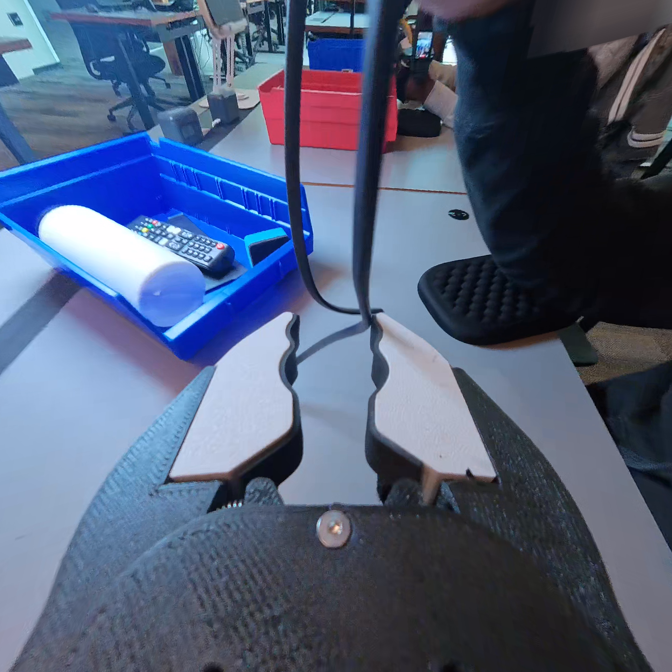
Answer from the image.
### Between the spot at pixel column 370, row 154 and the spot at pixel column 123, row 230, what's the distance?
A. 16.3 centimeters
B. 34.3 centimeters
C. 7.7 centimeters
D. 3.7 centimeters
B.

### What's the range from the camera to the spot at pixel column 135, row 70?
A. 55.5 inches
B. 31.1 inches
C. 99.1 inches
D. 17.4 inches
C.

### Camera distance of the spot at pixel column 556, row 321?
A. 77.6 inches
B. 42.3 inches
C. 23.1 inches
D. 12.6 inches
D.

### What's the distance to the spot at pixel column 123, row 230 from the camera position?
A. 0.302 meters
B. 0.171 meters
A.

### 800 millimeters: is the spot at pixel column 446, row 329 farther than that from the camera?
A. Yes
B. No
B.

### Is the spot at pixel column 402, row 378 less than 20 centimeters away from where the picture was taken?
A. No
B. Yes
B.

